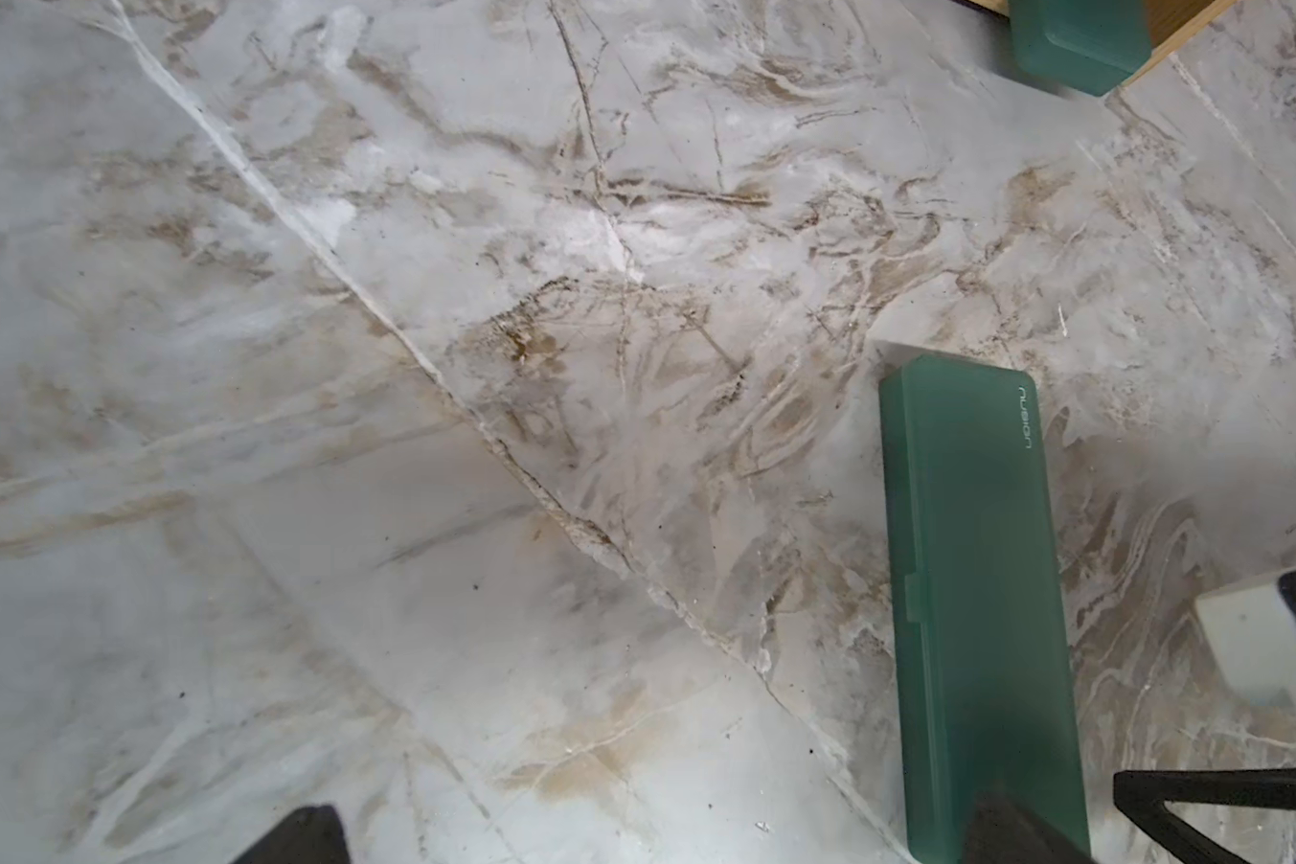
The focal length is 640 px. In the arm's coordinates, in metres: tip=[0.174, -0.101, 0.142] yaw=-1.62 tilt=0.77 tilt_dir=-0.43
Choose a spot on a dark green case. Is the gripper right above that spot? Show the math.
Dark green case: at (977, 599)
Where the gripper would land: (520, 720)
Error right in the image ≈ 0.173 m
Error up in the image ≈ 0.040 m
Image right, in the arm's axes = (cos(yaw), sin(yaw)) = (cos(-1.62), sin(-1.62)) = (-0.049, -0.999)
Image up, in the arm's axes = (-sin(yaw), cos(yaw)) = (0.999, -0.049)
Move = error right * image right + error up * image up = 0.173 * (-0.049, -0.999) + 0.040 * (0.999, -0.049) = (0.031, -0.175) m
Target = tip + move = (0.174, -0.101) + (0.031, -0.175) = (0.205, -0.276) m
Length of the move = sqrt(0.031^2 + (-0.175)^2) = 0.178 m
Lined up (within 0.02 m)? 0.178 >= 0.02, so no
